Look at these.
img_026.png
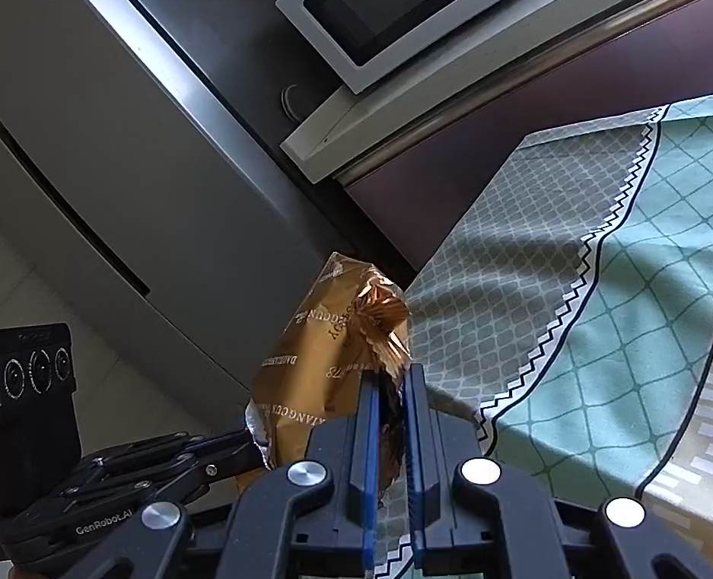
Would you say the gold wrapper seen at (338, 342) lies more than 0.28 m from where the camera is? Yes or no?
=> no
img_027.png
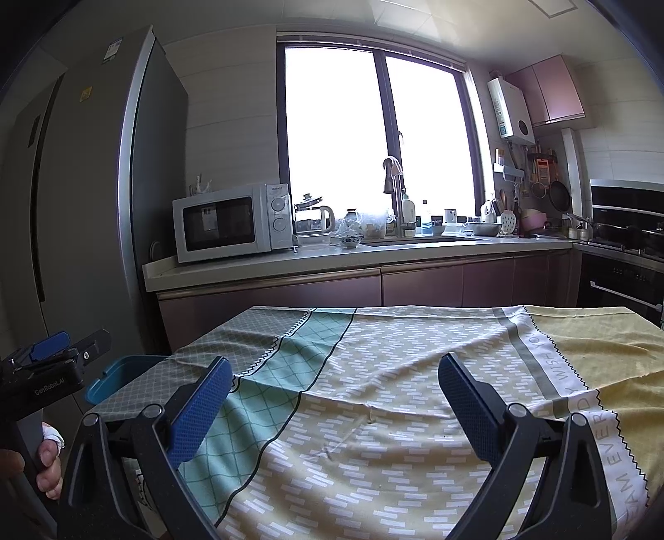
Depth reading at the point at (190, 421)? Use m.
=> ~0.070 m
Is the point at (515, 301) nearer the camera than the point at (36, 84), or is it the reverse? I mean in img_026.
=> the point at (515, 301)
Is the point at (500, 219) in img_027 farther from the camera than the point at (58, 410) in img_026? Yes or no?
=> yes
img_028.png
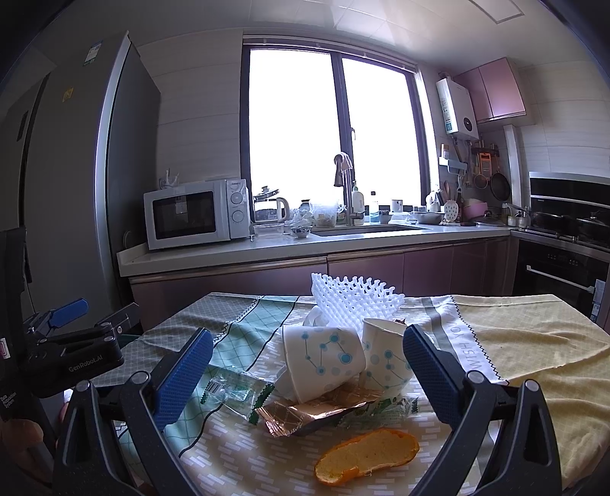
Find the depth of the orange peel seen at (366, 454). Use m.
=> ~0.142 m
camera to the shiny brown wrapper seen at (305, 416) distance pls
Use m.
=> ~0.171 m
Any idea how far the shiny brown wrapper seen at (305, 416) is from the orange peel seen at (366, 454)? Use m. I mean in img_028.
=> ~0.064 m
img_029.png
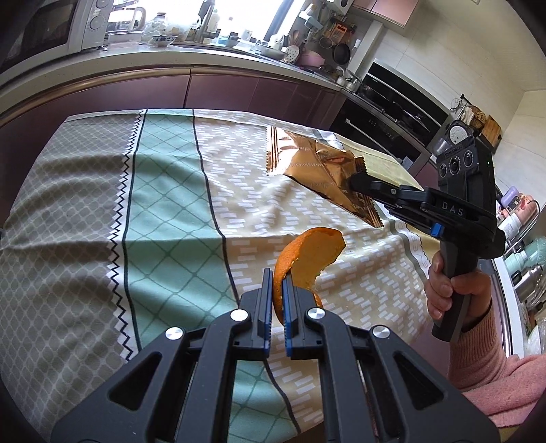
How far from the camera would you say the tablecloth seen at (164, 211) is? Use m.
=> ~0.176 m
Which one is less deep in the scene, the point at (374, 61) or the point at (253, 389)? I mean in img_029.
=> the point at (253, 389)
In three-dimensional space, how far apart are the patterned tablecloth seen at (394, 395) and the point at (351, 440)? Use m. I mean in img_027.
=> ~0.080 m
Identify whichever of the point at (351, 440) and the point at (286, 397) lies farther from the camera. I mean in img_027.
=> the point at (286, 397)
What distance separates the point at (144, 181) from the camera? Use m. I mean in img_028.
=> ~0.893 m
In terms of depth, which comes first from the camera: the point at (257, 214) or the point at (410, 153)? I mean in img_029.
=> the point at (257, 214)
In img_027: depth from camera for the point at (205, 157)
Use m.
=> ~1.069 m
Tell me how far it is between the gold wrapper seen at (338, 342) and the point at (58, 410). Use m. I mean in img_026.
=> ~0.170 m
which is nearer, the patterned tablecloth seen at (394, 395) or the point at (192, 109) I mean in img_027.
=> the patterned tablecloth seen at (394, 395)
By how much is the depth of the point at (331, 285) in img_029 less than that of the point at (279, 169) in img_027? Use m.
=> 0.991 m
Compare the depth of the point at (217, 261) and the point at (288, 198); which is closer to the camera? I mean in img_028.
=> the point at (217, 261)
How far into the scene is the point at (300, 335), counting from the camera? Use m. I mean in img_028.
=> ~0.239 m
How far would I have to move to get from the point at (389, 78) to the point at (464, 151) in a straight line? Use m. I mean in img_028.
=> ~0.909 m
